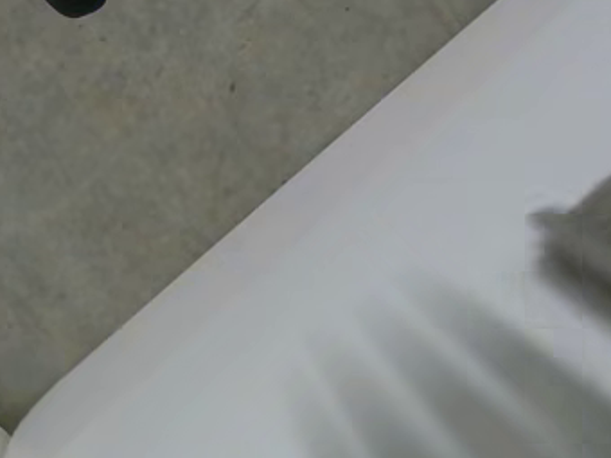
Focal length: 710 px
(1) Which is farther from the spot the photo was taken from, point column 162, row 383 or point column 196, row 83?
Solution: point column 196, row 83
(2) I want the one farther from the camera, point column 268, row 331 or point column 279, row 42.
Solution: point column 279, row 42
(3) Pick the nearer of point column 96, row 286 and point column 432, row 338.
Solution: point column 432, row 338
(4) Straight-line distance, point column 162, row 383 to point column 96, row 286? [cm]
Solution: ~19.8 cm
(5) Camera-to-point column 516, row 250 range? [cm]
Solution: ~33.7 cm
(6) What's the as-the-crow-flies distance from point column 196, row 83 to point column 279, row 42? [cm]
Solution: ~8.4 cm
